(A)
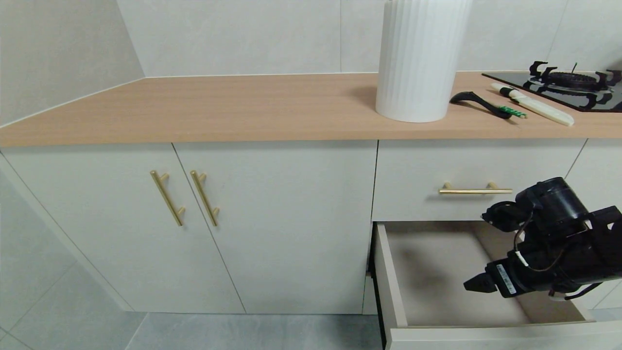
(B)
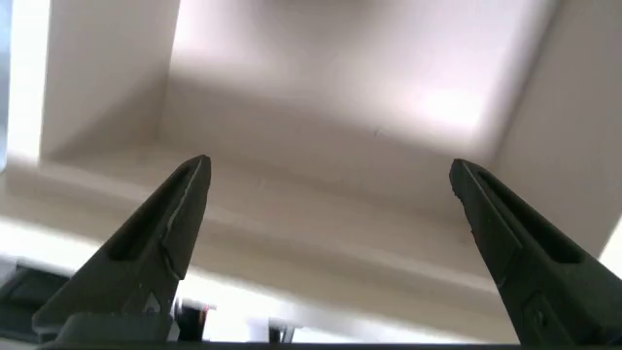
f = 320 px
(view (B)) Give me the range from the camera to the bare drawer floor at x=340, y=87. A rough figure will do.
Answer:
Close to 300 mm.
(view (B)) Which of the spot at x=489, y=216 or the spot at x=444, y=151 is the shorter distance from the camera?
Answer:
The spot at x=489, y=216 is in front.
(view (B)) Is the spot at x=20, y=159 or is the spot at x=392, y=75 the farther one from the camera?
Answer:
The spot at x=392, y=75, it's more distant.
